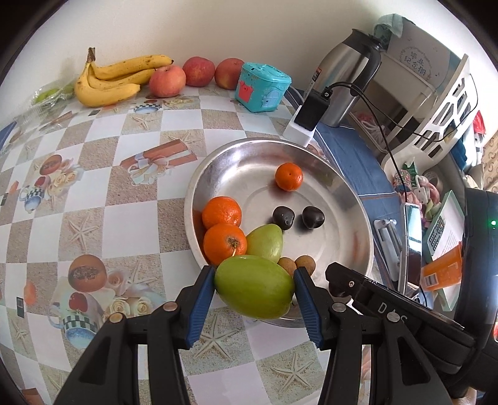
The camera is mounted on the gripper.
true width of the green fruit near (253, 286): 1.8in
farther target (the green fruit near (253, 286), the kettle near (336, 69)): The kettle
spatial distance the teal box near (261, 86) to the kettle near (336, 69): 8.1in
